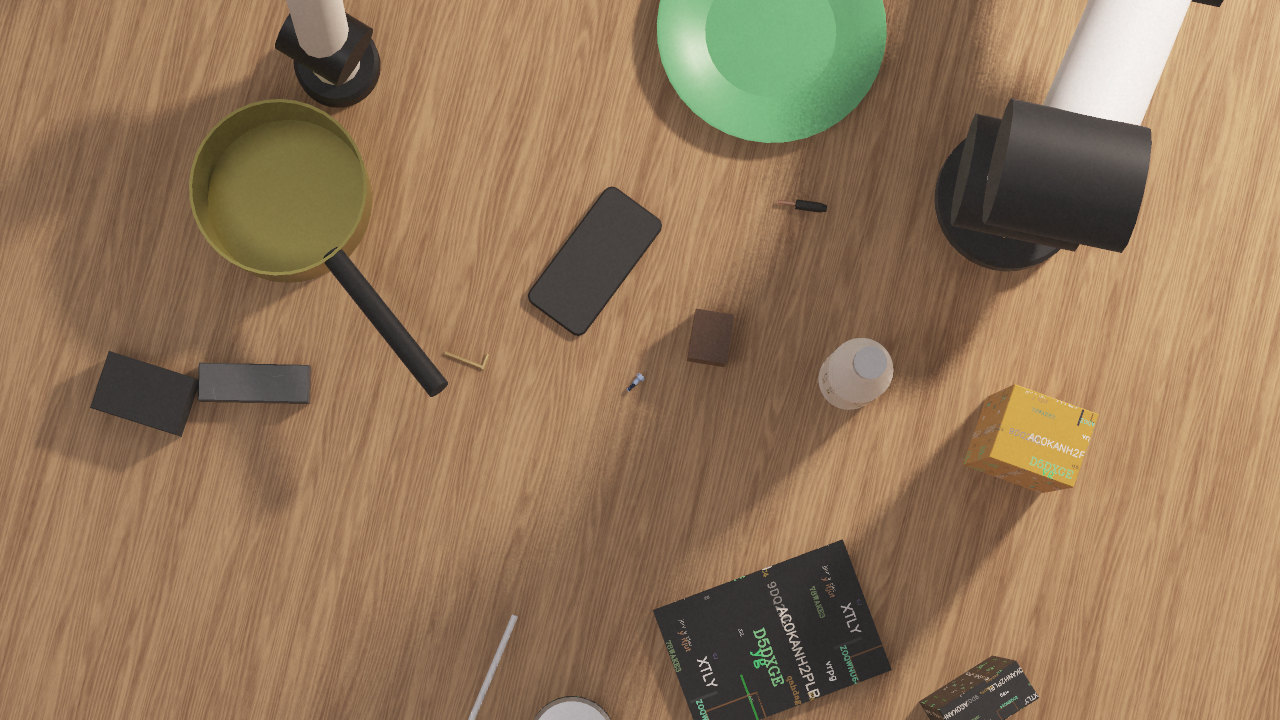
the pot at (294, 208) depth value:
9.2 ft.
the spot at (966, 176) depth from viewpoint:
8.7 ft.
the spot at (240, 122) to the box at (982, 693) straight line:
2.9 ft.
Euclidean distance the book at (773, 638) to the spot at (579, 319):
1.2 ft.
